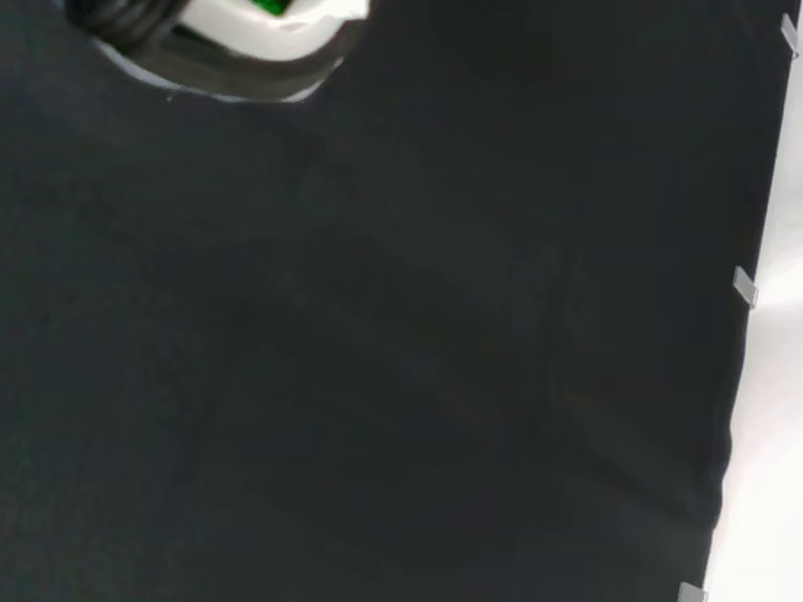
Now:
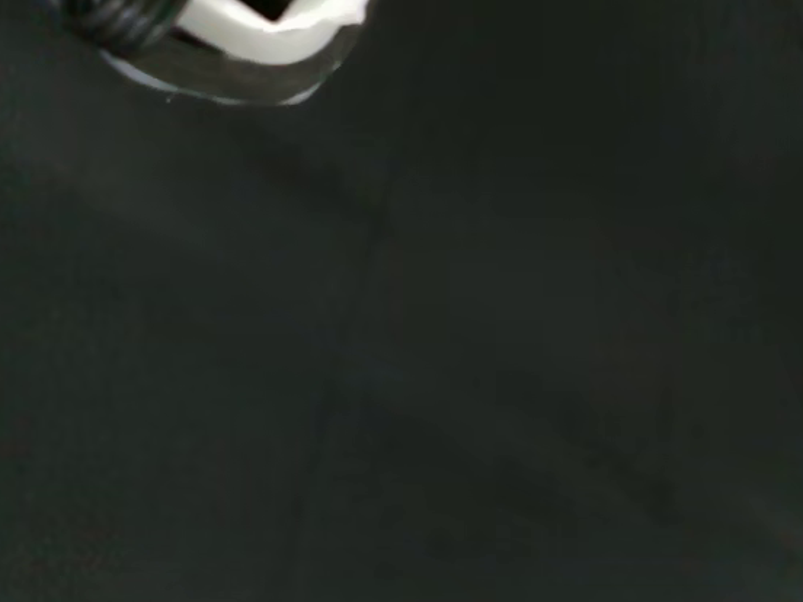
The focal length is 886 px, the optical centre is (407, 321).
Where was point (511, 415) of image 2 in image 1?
[411, 342]
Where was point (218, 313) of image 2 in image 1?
[149, 223]
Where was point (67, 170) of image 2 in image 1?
[13, 68]
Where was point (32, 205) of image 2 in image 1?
out of view
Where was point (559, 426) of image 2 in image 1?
[452, 356]
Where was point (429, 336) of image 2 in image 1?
[345, 263]
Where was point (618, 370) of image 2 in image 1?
[511, 308]
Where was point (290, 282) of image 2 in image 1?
[219, 200]
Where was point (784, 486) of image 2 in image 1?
[639, 424]
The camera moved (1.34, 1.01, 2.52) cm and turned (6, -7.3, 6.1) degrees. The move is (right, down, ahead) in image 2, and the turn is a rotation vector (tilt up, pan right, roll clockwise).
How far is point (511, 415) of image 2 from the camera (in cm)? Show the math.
In image 1: (411, 342)
Lens distortion: small
Without the rotation = (411, 342) rotated by (-6, 7.3, -6.1) degrees = (532, 429)
Parallax in x = 532 - 511 = 21 px
Pixels from centre = 532 - 407 = 125 px
Depth = (focal length * move right - pixels from centre * move ahead) / parallax = (886 * 1.34 - 125 * 2.52) / 21 = (1187.24 - 315) / 21 = 872.24 / 21 = 41.5 cm
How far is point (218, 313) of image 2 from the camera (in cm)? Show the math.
In image 1: (149, 223)
Lens distortion: small
Without the rotation = (149, 223) rotated by (-6, 7.3, -6.1) degrees = (265, 339)
Parallax in x = 265 - 218 = 47 px
Pixels from centre = 265 - 407 = -142 px
Depth = (focal length * move right - pixels from centre * move ahead) / parallax = (886 * 1.34 - (-142) * 2.52) / 47 = (1187.24 - (-357.84)) / 47 = 1545.08 / 47 = 32.9 cm
